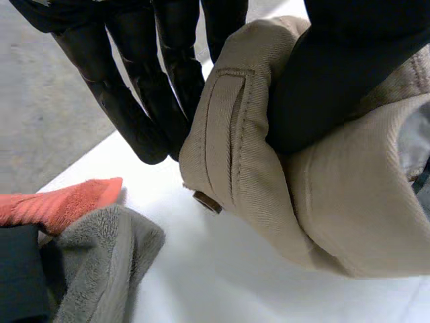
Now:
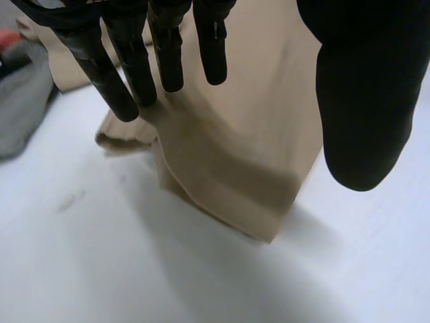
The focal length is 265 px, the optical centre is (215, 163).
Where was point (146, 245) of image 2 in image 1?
out of view
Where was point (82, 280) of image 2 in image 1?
out of view
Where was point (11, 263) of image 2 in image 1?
out of view
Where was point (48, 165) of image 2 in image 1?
out of view
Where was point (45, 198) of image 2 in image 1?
out of view
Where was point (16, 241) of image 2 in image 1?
out of view
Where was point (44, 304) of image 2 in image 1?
out of view
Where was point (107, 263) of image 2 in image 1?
out of view
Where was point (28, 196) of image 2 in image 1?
out of view
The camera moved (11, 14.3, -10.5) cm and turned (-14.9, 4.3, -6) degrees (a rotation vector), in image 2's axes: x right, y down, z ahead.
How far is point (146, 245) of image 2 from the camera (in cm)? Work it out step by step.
Match in image 1: out of view, so can't triangulate
Depth by eye ≈ 18.1 cm
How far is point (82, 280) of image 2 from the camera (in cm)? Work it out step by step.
Match in image 1: out of view, so can't triangulate
Depth by eye ≈ 18.0 cm
